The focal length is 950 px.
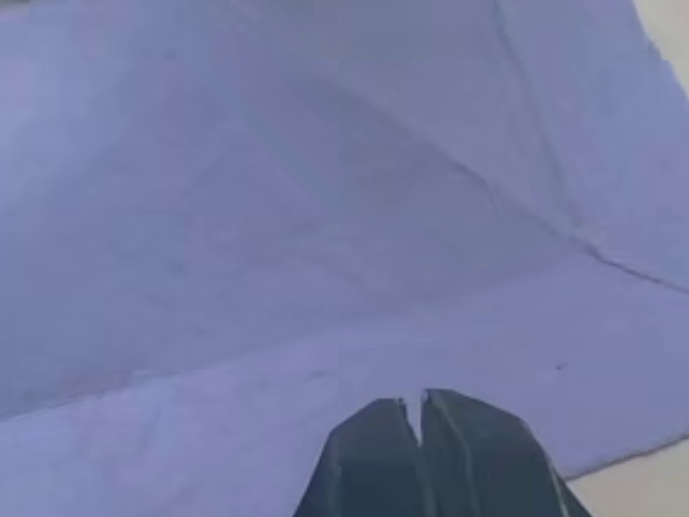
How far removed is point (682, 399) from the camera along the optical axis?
109 mm

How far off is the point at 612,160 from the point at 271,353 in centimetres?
5.6

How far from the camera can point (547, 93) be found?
0.457 ft

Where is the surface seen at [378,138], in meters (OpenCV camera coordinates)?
(0.005, -0.016, 0.130)

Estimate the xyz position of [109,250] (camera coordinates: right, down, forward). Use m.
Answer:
(-0.029, -0.001, 0.119)

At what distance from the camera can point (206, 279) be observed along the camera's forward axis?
11.8 cm

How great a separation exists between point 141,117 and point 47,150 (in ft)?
0.04

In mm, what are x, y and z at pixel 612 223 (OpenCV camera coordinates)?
(35, -4, 125)

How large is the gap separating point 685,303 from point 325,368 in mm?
46

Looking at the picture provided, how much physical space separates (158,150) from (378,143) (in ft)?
0.10

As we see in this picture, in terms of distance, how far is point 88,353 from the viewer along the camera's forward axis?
111 millimetres

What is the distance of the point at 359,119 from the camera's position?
13.2 cm

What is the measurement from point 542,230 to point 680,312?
0.066 ft

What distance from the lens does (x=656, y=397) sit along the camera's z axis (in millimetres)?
109

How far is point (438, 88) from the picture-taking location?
136 mm

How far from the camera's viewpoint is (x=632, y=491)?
10.3 centimetres

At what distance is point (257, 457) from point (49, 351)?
0.094ft

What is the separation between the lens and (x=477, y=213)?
0.12 metres
